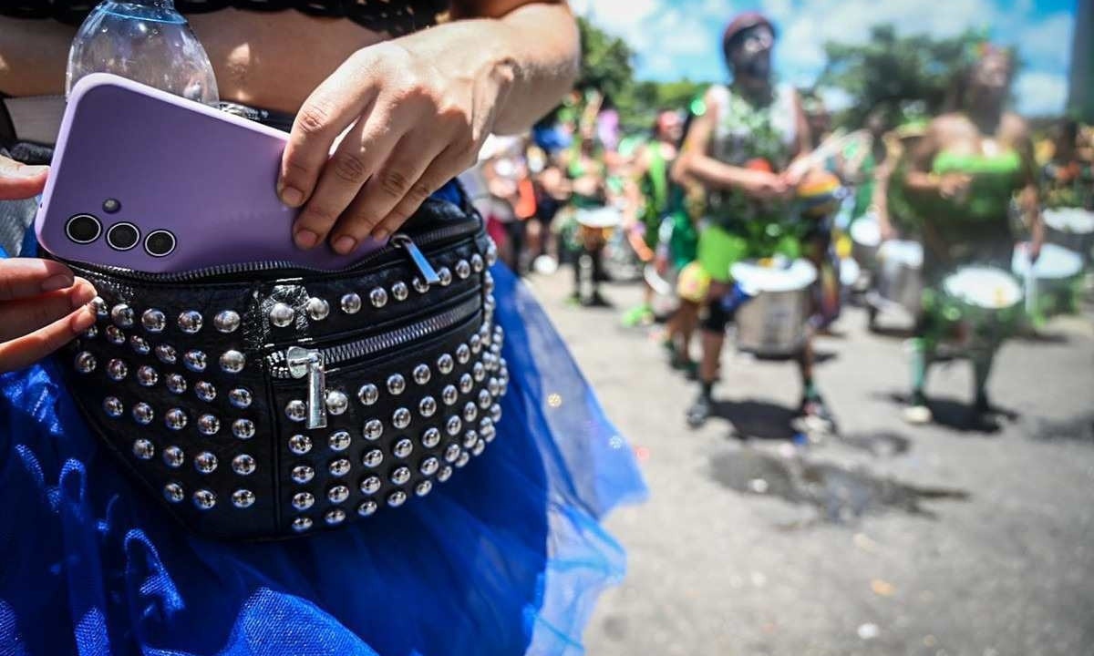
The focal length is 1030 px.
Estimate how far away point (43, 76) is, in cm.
49.9
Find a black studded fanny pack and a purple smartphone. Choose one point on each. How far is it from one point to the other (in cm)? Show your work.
Black studded fanny pack: at (296, 379), depth: about 47.3 cm
Purple smartphone: at (166, 185), depth: about 45.1 cm
Difference across the image: about 10.1 cm
Depth difference = 47.3 - 45.1 = 2.2 cm
Distance = sqrt(difference across the image^2 + depth difference^2) = sqrt(10.1^2 + 2.2^2) = 10.3 cm
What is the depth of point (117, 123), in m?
0.435
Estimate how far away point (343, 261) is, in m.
0.484
